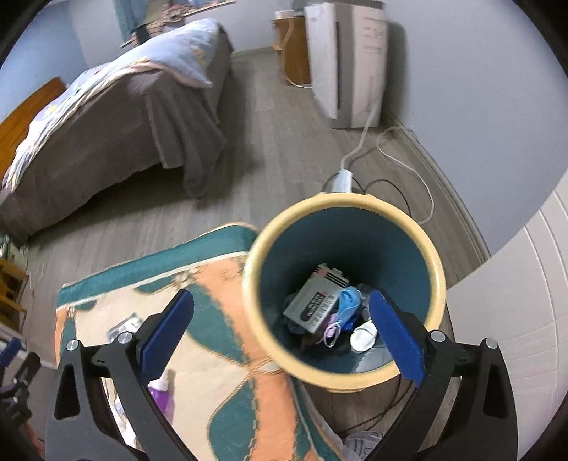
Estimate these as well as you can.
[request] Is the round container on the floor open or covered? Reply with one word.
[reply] Open
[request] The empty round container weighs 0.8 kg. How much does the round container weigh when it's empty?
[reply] The round container weighs 0.8 kg when empty.
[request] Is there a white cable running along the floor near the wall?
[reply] Yes, there is.
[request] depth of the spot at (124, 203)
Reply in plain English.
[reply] It's 0.778 m away.
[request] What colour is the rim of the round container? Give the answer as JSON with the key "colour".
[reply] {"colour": "yellow"}
